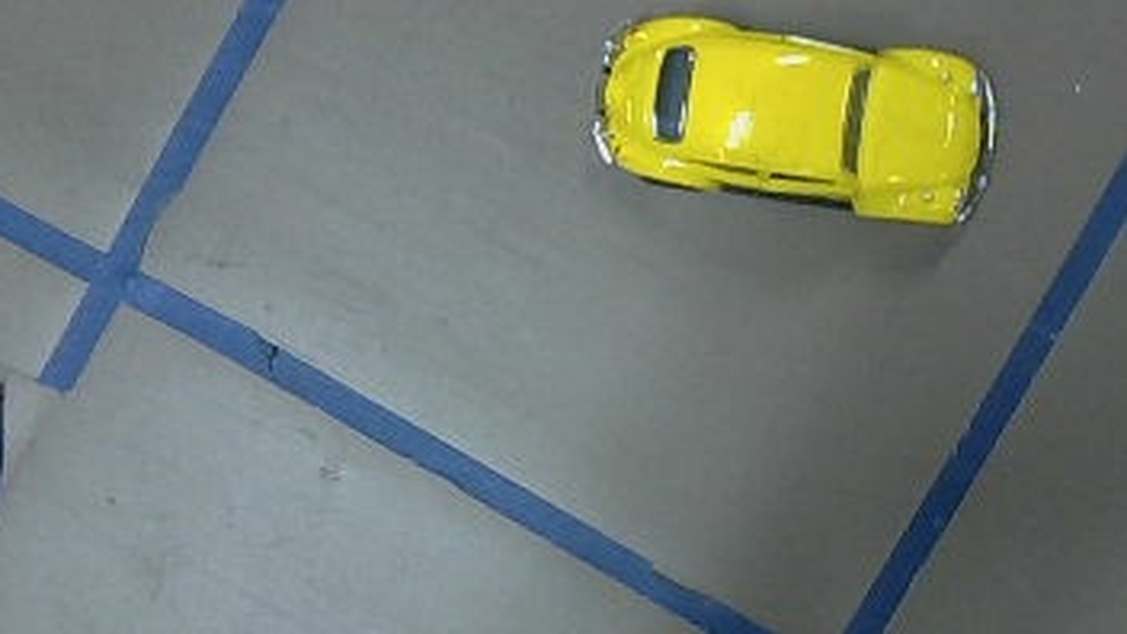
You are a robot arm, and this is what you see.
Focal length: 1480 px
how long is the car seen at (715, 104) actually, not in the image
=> It comes to about 110 mm.
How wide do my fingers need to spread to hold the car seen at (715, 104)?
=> It's about 42 mm across.
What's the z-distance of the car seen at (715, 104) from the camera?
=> It's 397 mm away.
